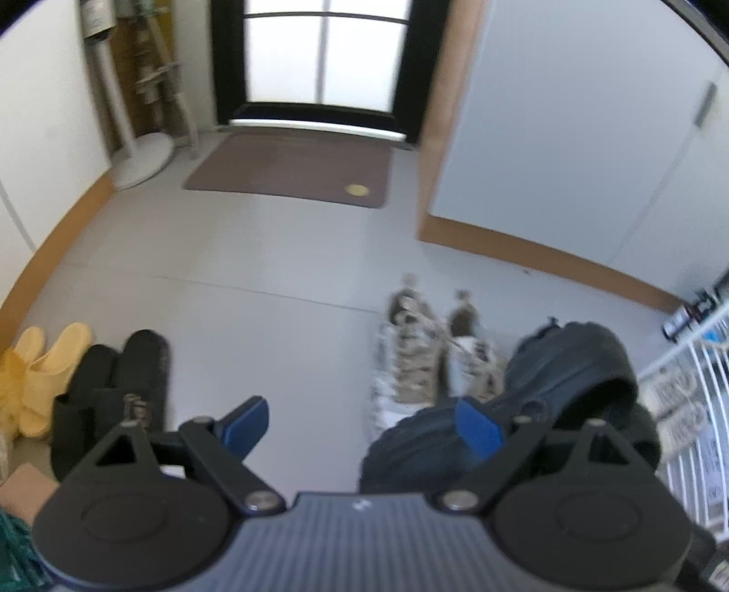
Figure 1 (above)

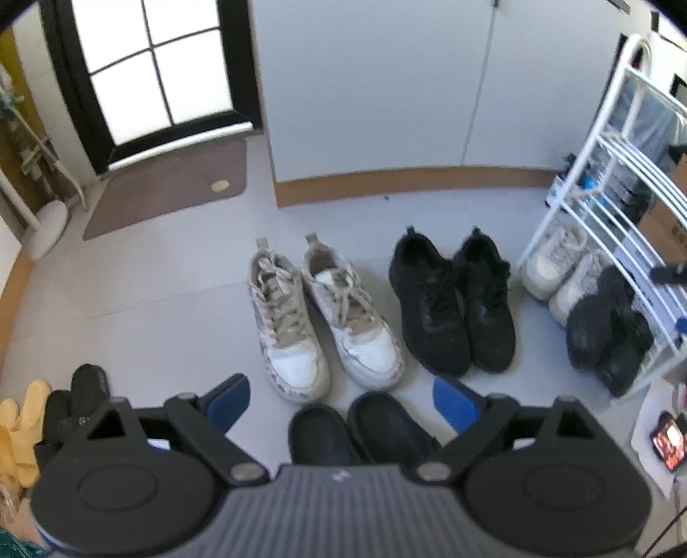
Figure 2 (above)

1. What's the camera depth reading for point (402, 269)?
Roughly 549 millimetres from the viewpoint.
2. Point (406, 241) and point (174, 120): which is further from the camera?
It would be point (174, 120).
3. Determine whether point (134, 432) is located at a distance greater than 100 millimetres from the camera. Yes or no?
No
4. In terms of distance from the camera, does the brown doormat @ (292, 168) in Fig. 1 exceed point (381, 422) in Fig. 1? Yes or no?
Yes
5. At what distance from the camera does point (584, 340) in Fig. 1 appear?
Point (584, 340) in Fig. 1 sits about 206 millimetres away.
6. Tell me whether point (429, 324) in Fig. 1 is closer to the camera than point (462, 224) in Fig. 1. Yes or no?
Yes
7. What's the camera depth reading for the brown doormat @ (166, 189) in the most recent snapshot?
841 millimetres from the camera.
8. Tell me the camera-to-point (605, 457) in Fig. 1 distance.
The camera is 74 millimetres from point (605, 457) in Fig. 1.
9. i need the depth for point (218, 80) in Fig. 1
Its depth is about 849 millimetres.
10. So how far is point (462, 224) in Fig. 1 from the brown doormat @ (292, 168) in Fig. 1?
About 514 millimetres.
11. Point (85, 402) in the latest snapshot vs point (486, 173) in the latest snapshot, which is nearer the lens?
Point (85, 402) in the latest snapshot.
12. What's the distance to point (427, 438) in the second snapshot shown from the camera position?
It's roughly 431 millimetres from the lens.
